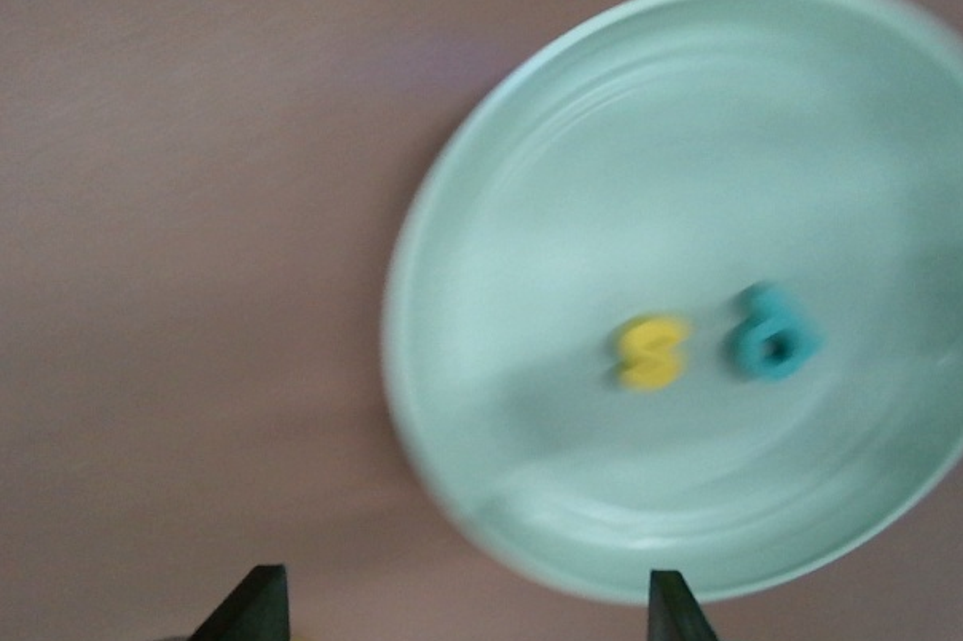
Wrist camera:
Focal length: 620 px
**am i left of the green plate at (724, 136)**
yes

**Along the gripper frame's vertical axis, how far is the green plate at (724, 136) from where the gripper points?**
up: 12.4 centimetres

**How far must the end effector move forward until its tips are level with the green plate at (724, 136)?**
3.6 centimetres

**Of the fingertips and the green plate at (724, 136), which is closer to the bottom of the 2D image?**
the fingertips

